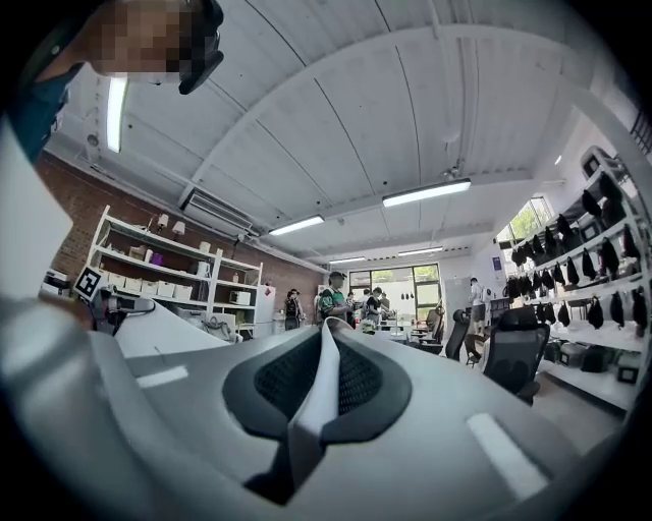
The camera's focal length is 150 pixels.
For the point at (241,275) and the point at (216,128), which is farther from the camera?
A: the point at (241,275)
B: the point at (216,128)
A: the point at (241,275)
Camera-to-point at (269,133) range?
A: 0.34 meters
B: 1.45 meters
C: 0.70 meters
D: 0.16 meters
B: 1.45 meters
distance from camera to the point at (215,232)?
A: 6.62 meters
B: 0.69 meters
C: 1.47 meters
D: 3.11 meters
D: 3.11 meters
Depth-wise, the point at (312,199) or the point at (275,130): which comes first?
A: the point at (275,130)
B: the point at (312,199)
A: the point at (275,130)
Range to the point at (265,135)?
A: 0.90 meters
B: 1.47 meters
C: 0.55 meters
D: 2.40 meters
B: 1.47 meters
